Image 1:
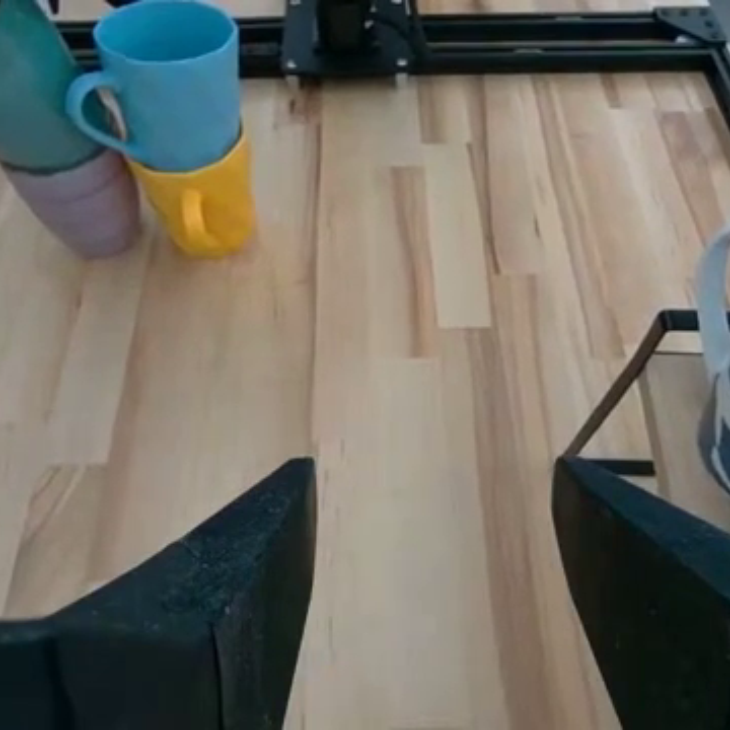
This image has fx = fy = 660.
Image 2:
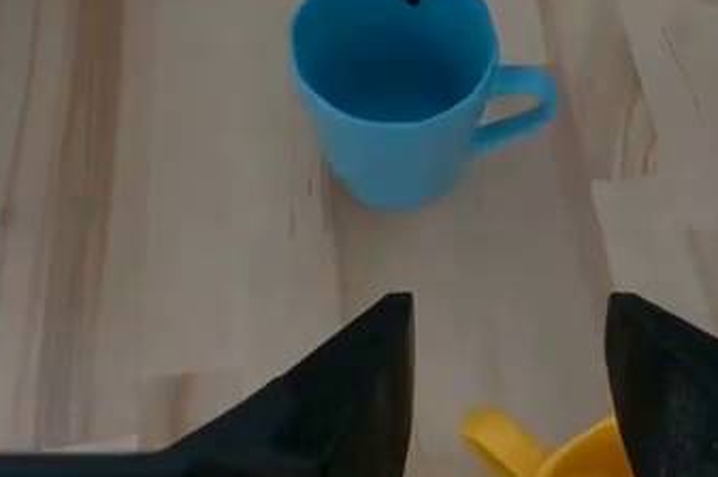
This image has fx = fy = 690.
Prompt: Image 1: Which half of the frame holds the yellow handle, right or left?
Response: left

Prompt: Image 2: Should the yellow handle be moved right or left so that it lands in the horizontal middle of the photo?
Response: left

